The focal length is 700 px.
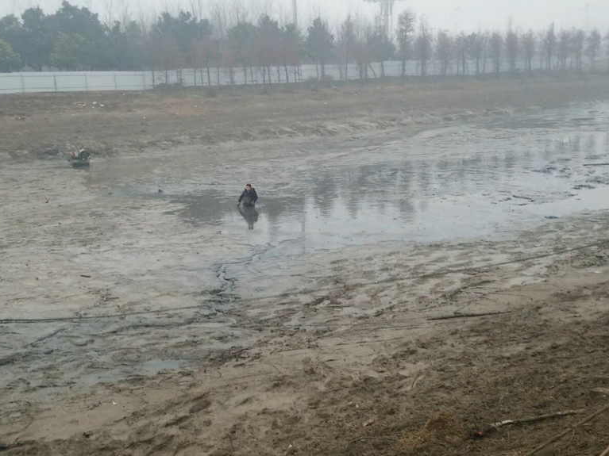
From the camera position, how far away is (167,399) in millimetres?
7262

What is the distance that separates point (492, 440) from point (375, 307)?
4.54 m

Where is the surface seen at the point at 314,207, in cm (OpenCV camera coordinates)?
(28, -57, 1915)

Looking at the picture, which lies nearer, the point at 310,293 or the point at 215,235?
the point at 310,293

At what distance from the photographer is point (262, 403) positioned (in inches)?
278

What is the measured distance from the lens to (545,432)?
601cm

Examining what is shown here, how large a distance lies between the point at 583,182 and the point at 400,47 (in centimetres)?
5482

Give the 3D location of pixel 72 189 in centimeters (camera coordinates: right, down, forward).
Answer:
(-757, -124, 2256)

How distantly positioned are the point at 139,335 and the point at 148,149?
23.5 m

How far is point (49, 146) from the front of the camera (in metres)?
30.4

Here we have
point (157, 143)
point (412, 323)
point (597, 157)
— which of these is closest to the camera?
point (412, 323)

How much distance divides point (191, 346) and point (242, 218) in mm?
8887

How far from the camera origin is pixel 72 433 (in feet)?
21.6

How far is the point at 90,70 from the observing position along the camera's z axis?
53.8 m

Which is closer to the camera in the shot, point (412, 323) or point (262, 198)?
point (412, 323)

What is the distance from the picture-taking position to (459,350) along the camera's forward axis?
8.27 meters

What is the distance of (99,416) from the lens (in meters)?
6.93

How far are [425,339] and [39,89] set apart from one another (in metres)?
40.5

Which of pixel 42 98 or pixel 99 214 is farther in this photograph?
pixel 42 98

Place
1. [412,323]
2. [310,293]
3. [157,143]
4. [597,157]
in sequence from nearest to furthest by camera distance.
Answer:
[412,323] → [310,293] → [597,157] → [157,143]

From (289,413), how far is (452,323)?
3434mm

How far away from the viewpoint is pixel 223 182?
23915 mm

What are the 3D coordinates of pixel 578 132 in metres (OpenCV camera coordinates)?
(14.16, -4.97, 36.69)
